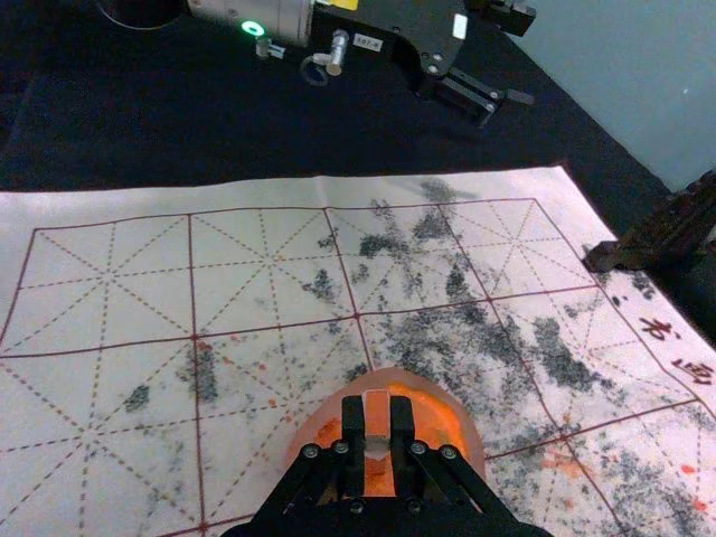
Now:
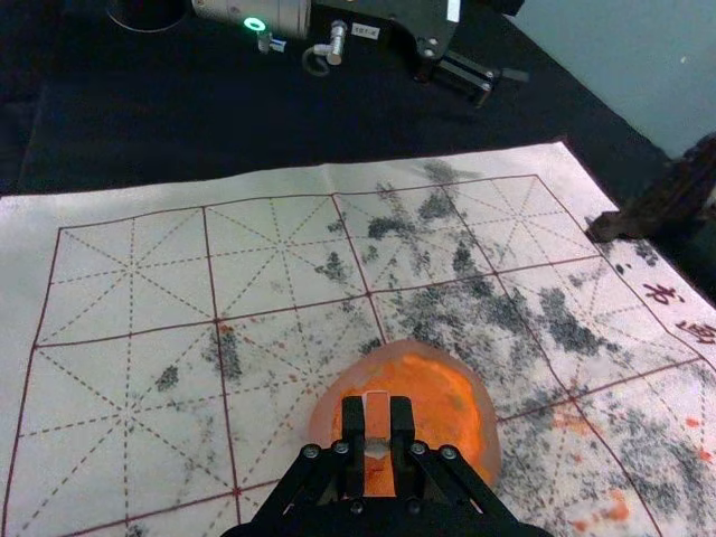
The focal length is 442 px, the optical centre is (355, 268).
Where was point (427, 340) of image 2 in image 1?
[416, 368]
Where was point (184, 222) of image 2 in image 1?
[167, 229]
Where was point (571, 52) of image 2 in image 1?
[572, 76]
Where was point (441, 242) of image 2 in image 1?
[434, 264]
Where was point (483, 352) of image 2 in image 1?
[474, 384]
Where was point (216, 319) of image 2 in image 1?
[194, 335]
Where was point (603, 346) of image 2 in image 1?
[597, 382]
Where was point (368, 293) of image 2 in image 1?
[356, 315]
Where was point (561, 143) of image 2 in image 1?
[560, 168]
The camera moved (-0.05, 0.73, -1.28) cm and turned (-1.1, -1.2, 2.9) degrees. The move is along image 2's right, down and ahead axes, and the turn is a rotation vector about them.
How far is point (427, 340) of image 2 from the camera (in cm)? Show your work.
In image 1: (416, 368)
Lens distortion: small
Without the rotation = (416, 368) rotated by (1.1, 1.2, -2.9) degrees = (430, 356)
Disparity in y = 356 - 340 = 16 px
Pixels from centre = 356 - 268 = 88 px
Depth = (focal length * move down - pixels from centre * move ahead) / disparity = (442 * 0.73 - 88 * (-1.28)) / 16 = (322.66 - (-112.64)) / 16 = 435.3 / 16 = 27.2 cm
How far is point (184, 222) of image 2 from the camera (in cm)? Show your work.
In image 1: (167, 229)
Lens distortion: small
Without the rotation = (167, 229) rotated by (1.1, 1.2, -2.9) degrees = (176, 230)
Disparity in x = 176 - 184 = -8 px, too small to triangulate
Estimated depth: about 31.7 cm
